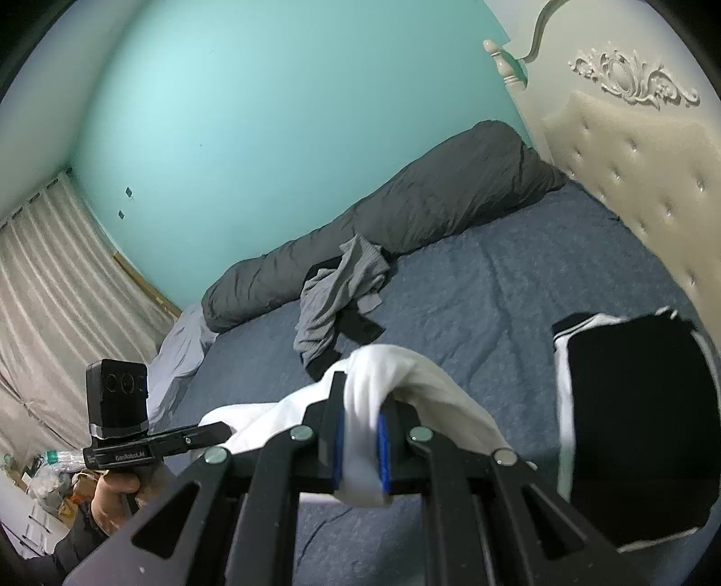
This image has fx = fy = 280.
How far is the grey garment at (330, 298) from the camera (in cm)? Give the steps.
Actual size ≈ 40.1 cm
Edges: (295, 328), (382, 255)
Apparent size = √((382 − 295)² + (328 − 255)²) = 114 px
Depth = focal length × actual size / apparent size = 280 × 40.1 / 114 = 98.5 cm
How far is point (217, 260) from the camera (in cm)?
163.6
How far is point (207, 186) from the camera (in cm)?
128.0
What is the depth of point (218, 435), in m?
0.215
